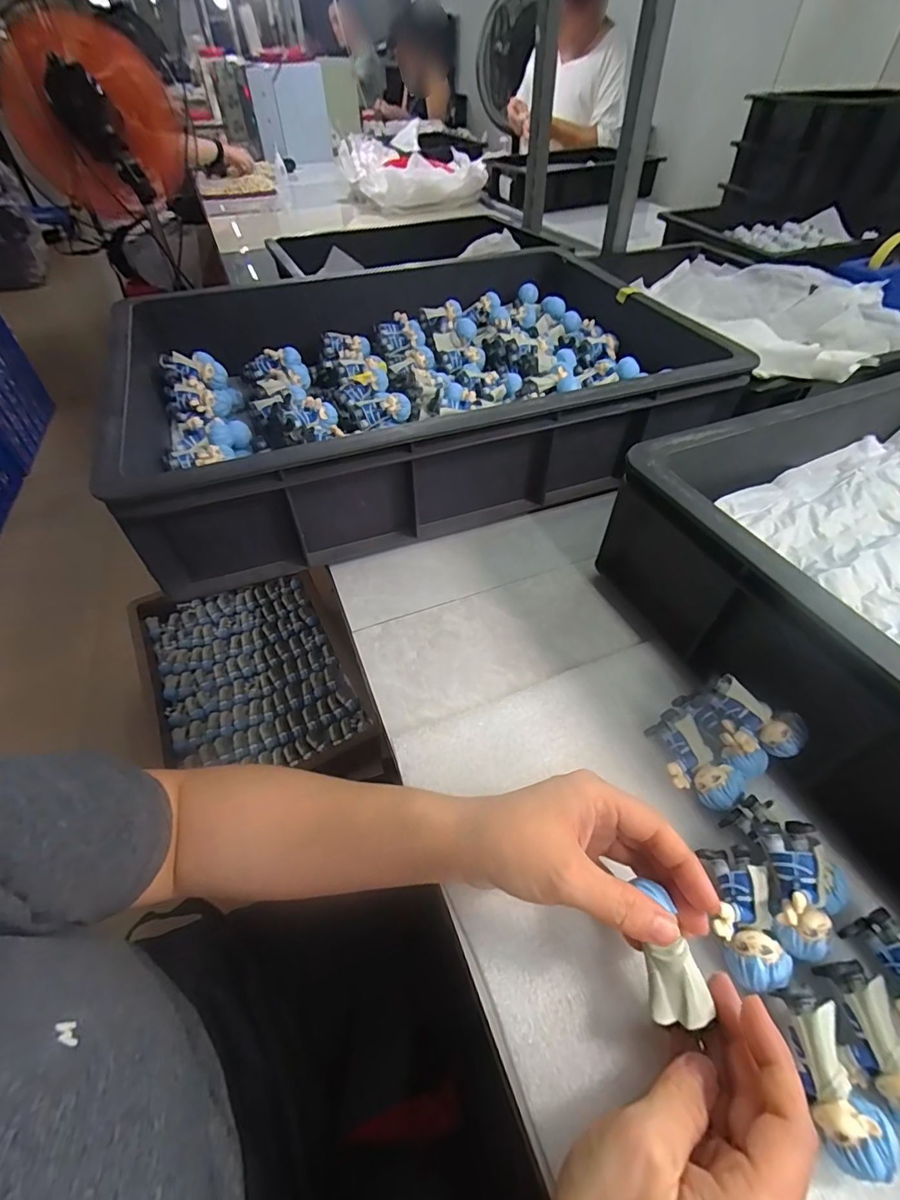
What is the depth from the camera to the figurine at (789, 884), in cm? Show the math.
Edges: (785, 825), (811, 963)
Real size across the line of sight ≈ 7.1 cm
Apparent size = √((811 − 785)² + (963 − 825)²) = 140 px
Focal length ≈ 490 px
Distance = focal length × real size / apparent size = 490 × 7.1 / 140 = 24.9 cm
